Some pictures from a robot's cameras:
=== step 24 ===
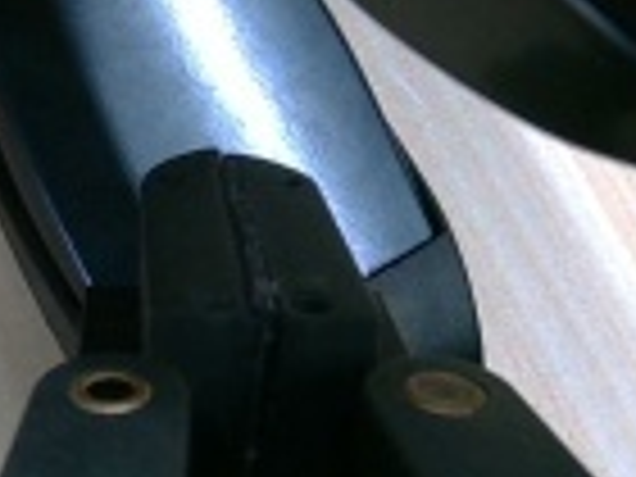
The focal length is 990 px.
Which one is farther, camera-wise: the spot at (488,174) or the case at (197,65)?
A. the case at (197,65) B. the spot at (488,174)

B

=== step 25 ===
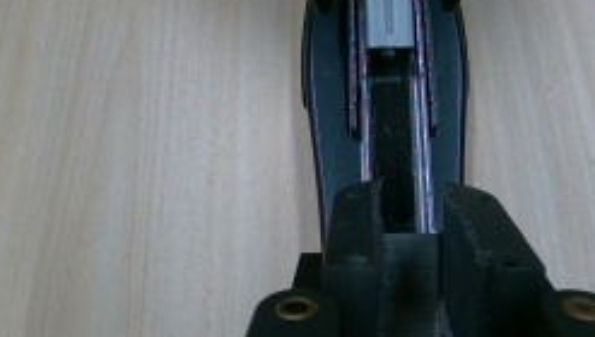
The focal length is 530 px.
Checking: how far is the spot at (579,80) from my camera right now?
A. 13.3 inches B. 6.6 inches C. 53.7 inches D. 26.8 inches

B

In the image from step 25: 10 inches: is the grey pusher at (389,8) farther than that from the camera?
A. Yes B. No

B

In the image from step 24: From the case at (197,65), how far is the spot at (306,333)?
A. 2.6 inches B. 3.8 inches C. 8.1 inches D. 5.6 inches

A

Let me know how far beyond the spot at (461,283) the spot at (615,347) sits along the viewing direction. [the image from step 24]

0.9 inches

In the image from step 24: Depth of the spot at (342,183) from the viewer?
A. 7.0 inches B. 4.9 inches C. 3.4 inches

B

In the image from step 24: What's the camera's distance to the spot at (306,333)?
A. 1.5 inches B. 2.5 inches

B

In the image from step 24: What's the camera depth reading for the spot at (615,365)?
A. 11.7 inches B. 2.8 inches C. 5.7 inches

C

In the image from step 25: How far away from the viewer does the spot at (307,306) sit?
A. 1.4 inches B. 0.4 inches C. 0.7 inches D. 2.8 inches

D

